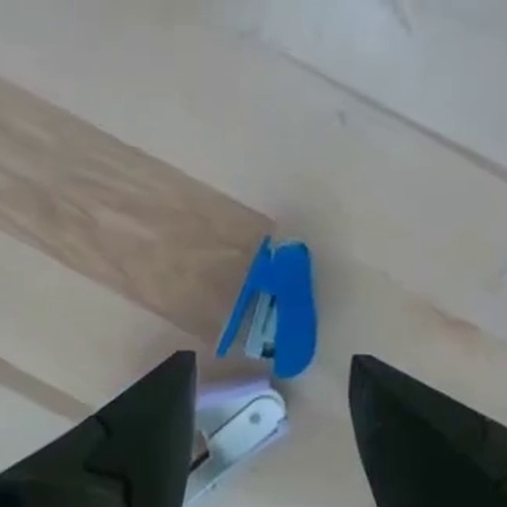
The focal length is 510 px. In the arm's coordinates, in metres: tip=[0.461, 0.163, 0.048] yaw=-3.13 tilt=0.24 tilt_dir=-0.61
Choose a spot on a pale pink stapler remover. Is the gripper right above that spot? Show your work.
Pale pink stapler remover: at (241, 432)
Going straight down, the gripper lands at: (289, 317)
Gap right in the picture: about -0.015 m
Gap up in the picture: about -0.040 m
Picture right, in the arm's axes = (cos(yaw), sin(yaw)) = (cos(-3.13), sin(-3.13)) = (-1.000, -0.012)
Picture up, in the arm's axes = (-sin(yaw), cos(yaw)) = (0.012, -1.000)
Move = gap right * picture right + gap up * picture up = -0.015 * (-1.000, -0.012) + (-0.040) * (0.012, -1.000) = (0.015, 0.040) m
Target = tip + move = (0.461, 0.163) + (0.015, 0.040) = (0.476, 0.203) m
Distance to move = sqrt(0.015^2 + 0.040^2) = 0.043 m
Lined up (within 0.02 m)? 0.043 >= 0.02, so no
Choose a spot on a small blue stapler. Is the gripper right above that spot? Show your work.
Small blue stapler: at (284, 303)
Going straight down, the gripper lands at: (289, 317)
Gap right in the picture: about -0.002 m
Gap up in the picture: about 0.004 m
Picture right, in the arm's axes = (cos(yaw), sin(yaw)) = (cos(-3.13), sin(-3.13)) = (-1.000, -0.012)
Picture up, in the arm's axes = (-sin(yaw), cos(yaw)) = (0.012, -1.000)
Move = gap right * picture right + gap up * picture up = -0.002 * (-1.000, -0.012) + 0.004 * (0.012, -1.000) = (0.002, -0.004) m
Target = tip + move = (0.461, 0.163) + (0.002, -0.004) = (0.463, 0.159) m
Distance to move = sqrt(0.002^2 + (-0.004)^2) = 0.004 m
Lined up (within 0.02 m)? 0.004 < 0.02, so yes
